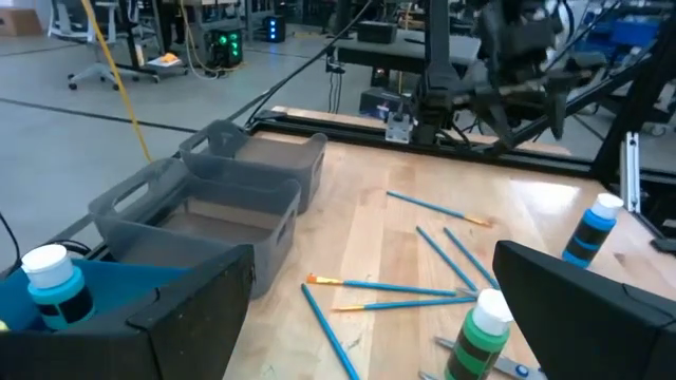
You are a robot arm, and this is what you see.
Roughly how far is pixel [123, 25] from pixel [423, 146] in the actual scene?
I get 416 cm.
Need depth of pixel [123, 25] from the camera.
Roughly 360 cm.
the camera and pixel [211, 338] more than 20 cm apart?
No
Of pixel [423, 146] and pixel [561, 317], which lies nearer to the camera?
That would be pixel [561, 317].
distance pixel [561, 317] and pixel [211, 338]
The distance is about 8 cm.
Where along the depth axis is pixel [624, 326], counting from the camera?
Somewhere near 6 cm.
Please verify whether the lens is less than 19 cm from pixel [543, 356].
Yes
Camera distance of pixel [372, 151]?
Its depth is about 72 cm.
